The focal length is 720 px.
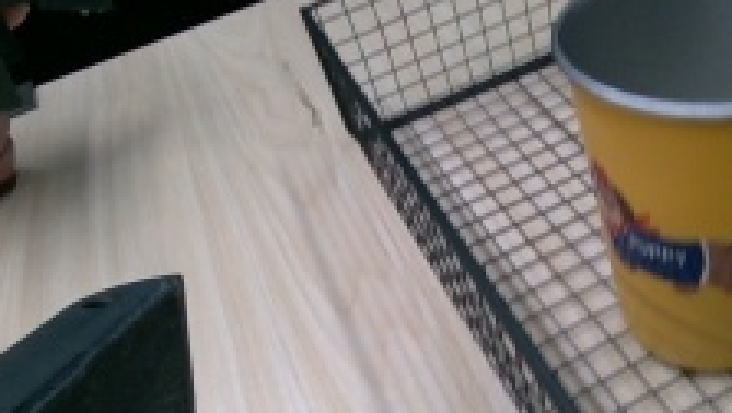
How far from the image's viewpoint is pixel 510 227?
0.304 meters

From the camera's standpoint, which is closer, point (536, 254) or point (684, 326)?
point (684, 326)

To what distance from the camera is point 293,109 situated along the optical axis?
43.5cm

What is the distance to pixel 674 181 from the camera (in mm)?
166

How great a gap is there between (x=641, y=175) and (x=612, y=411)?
0.307 ft

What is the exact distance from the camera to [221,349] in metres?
0.302

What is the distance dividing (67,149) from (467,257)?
358 mm

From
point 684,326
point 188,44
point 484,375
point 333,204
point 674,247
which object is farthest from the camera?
point 188,44

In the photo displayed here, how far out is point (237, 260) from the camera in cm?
34.2

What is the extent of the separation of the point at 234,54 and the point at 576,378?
0.358 meters

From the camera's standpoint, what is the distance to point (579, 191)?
31.0 centimetres

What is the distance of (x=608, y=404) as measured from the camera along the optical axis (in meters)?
0.227

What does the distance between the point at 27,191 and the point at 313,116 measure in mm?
173

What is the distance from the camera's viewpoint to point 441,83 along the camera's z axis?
410 millimetres

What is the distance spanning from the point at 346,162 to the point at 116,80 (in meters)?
0.233

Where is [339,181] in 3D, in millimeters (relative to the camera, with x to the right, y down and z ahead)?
(-12, -12, 367)

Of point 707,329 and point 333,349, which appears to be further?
point 333,349

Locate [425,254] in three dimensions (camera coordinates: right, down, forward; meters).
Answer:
(0.027, 0.021, 0.308)

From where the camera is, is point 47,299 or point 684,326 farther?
point 47,299

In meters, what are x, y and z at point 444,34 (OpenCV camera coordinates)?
(0.051, -0.109, 0.455)

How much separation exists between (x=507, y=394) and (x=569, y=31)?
4.90 inches

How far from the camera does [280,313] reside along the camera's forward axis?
307mm

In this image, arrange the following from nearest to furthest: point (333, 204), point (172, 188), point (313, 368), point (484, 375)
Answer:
point (484, 375), point (313, 368), point (333, 204), point (172, 188)
